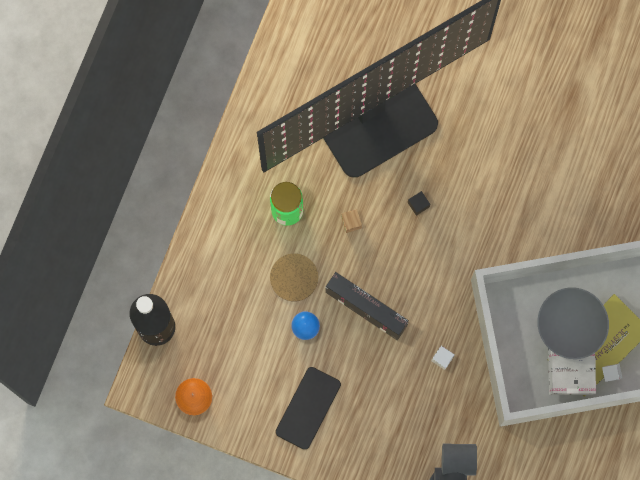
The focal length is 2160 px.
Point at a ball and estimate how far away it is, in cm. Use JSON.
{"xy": [305, 325], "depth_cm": 427.6}
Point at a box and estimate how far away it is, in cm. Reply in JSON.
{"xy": [366, 306], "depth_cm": 425.8}
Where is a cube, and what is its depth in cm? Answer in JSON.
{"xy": [612, 372], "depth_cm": 425.1}
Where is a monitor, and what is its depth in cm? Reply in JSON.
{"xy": [378, 100], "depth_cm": 423.2}
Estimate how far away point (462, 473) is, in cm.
387.5
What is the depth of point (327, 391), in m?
4.301
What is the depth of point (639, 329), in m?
4.299
